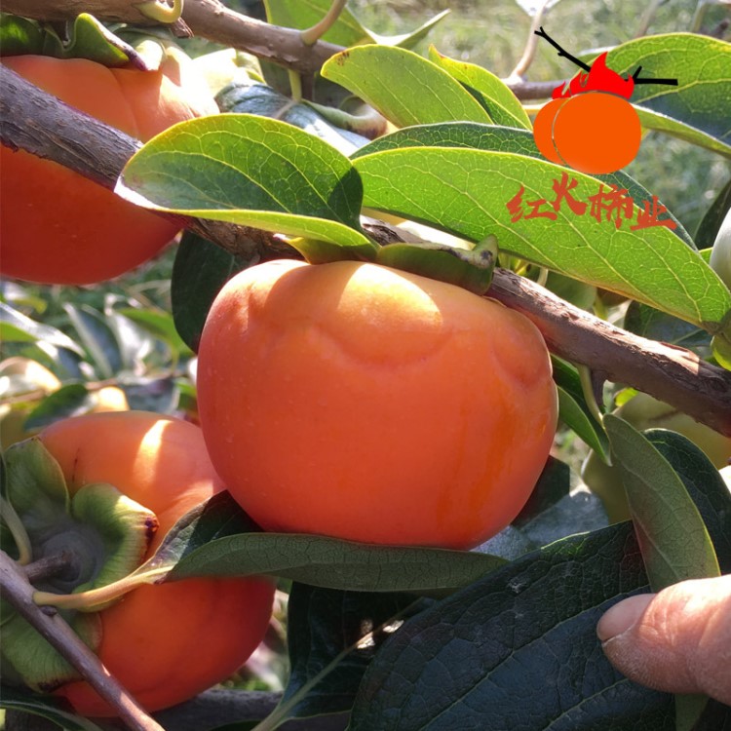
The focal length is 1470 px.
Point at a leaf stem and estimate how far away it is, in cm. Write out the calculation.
Pixel: (99, 593)
Endpoints: (37, 604), (169, 571)
Span in the image = sqrt((169 - 37)**2 + (604 - 571)**2) = 136 px
Real span ~ 3.2 cm
Distance = focal length * real span / span in the image = 1470 * 3.2 / 136 = 34.6 cm
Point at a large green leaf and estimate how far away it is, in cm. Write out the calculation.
Pixel: (304, 557)
Endpoints: (164, 540), (503, 563)
Span in the image = sqrt((503 - 164)**2 + (563 - 540)**2) = 340 px
Real span ~ 7.5 cm
Distance = focal length * real span / span in the image = 1470 * 7.5 / 340 = 32.4 cm
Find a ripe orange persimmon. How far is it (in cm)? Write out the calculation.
Pixel: (373, 404)
Endpoints: (201, 361), (549, 445)
Span in the image = sqrt((549 - 201)**2 + (445 - 361)**2) = 358 px
Real span ~ 7.4 cm
Distance = focal length * real span / span in the image = 1470 * 7.4 / 358 = 30.4 cm
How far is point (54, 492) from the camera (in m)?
0.38
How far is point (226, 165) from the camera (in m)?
0.31
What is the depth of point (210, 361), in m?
0.32
